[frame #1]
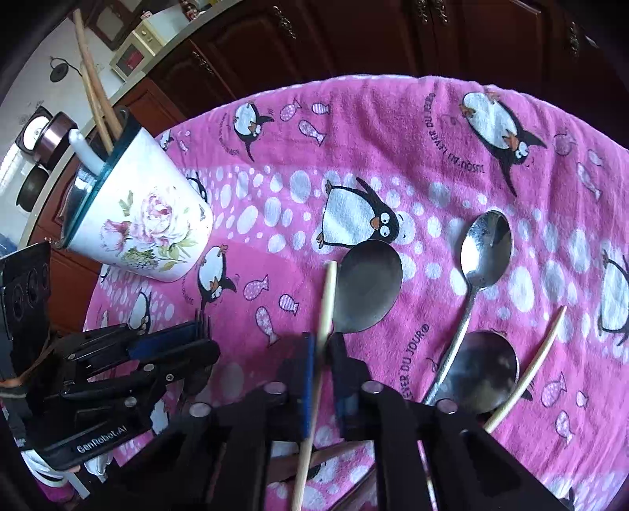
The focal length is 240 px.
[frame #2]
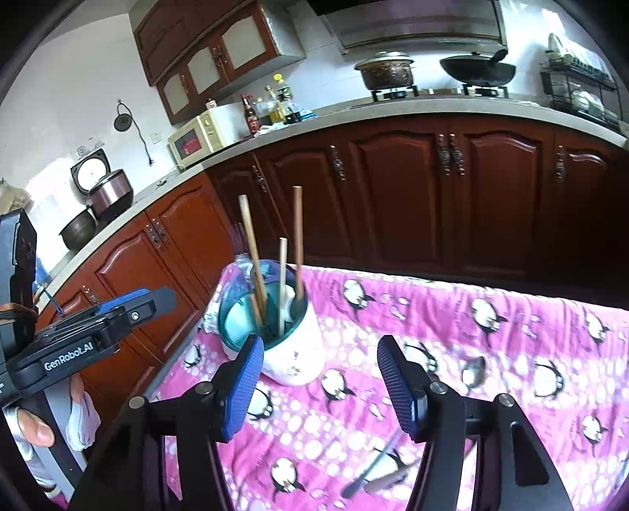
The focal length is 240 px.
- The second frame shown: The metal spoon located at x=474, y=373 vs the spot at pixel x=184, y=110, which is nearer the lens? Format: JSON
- {"result": "metal spoon located at x=474, y=373"}
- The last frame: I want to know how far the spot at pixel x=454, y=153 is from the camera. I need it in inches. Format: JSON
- {"result_in": 24.5}
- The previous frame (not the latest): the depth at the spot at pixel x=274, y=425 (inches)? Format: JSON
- {"result_in": 2.7}
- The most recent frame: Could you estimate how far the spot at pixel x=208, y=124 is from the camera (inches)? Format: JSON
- {"result_in": 44.5}
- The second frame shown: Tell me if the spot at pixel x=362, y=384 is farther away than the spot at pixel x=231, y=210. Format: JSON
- {"result": false}
